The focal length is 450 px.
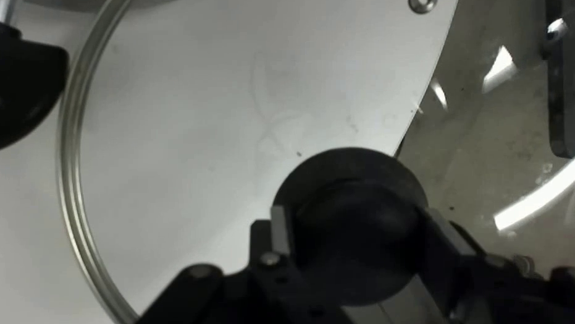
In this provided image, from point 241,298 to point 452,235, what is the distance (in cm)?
7.3

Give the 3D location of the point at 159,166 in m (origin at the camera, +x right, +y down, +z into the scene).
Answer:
(-0.086, 0.003, 0.298)

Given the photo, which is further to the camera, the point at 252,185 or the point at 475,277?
the point at 252,185

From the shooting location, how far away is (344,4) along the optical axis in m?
0.333

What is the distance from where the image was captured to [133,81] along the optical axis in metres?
0.287

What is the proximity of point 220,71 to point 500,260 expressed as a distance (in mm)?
223

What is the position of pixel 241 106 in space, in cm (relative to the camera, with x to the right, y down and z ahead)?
(-3.2, -3.8, 31.4)

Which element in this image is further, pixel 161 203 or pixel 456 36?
pixel 456 36

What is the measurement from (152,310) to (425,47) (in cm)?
31.7

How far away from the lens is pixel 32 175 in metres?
0.271

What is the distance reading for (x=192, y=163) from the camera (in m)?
0.306

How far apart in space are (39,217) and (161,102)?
10.5 centimetres

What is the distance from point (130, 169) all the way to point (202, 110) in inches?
2.43

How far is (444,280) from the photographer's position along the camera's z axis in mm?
142

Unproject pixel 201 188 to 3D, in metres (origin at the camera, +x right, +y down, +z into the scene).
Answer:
(-0.060, 0.019, 0.311)

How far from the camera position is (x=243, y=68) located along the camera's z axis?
31.1 centimetres

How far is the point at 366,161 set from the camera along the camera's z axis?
0.165 meters

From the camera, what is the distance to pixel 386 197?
14.9 centimetres

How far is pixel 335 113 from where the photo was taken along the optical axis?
13.38 inches

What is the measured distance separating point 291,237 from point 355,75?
0.731 ft

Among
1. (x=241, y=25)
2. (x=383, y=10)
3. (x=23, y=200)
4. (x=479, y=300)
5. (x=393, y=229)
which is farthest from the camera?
(x=383, y=10)

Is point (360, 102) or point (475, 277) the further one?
point (360, 102)

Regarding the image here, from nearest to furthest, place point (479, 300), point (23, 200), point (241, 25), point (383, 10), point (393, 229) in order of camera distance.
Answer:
point (479, 300) → point (393, 229) → point (23, 200) → point (241, 25) → point (383, 10)
